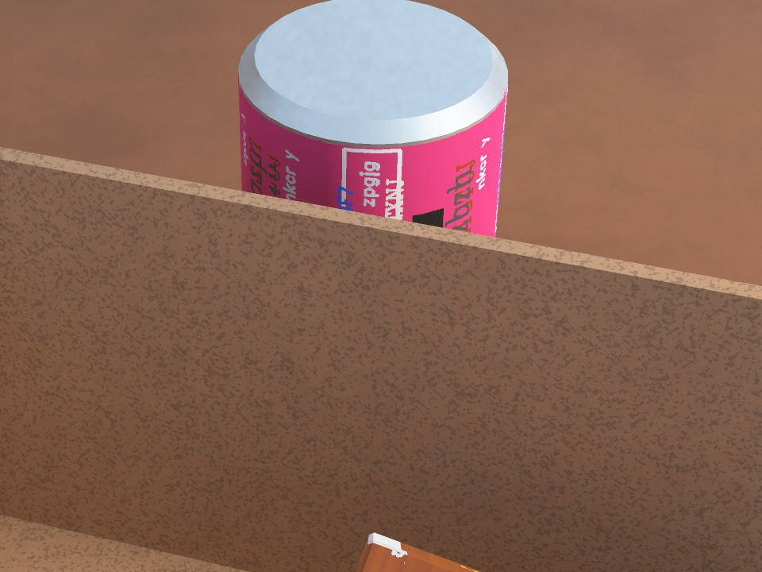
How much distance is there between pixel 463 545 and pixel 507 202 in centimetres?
18.9

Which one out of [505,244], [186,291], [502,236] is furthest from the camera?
[502,236]

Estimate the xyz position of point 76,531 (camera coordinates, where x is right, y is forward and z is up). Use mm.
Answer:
(-80, 449, -65)

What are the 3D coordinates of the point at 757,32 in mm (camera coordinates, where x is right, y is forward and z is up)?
(149, 671, 100)

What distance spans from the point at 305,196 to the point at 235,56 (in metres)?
0.256

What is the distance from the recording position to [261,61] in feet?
1.343

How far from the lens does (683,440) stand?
37.3 centimetres

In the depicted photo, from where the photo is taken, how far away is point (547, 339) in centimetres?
36.6

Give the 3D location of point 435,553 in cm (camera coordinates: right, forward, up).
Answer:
(1.3, 41.6, -6.5)

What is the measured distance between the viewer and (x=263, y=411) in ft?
1.322

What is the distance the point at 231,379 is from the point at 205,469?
0.033m

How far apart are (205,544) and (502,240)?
0.429ft

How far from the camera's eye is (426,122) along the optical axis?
0.392 m

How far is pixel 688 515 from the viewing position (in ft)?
1.266

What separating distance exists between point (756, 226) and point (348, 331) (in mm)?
233

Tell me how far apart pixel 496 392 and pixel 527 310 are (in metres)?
0.026

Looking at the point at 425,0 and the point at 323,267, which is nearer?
the point at 323,267

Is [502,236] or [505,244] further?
[502,236]

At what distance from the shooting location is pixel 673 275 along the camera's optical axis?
1.150 ft

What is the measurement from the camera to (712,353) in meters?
0.356

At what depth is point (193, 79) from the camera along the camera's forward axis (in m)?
0.634

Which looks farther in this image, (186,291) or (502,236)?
(502,236)

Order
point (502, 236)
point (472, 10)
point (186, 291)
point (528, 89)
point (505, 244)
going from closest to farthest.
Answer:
point (505, 244) → point (186, 291) → point (502, 236) → point (528, 89) → point (472, 10)
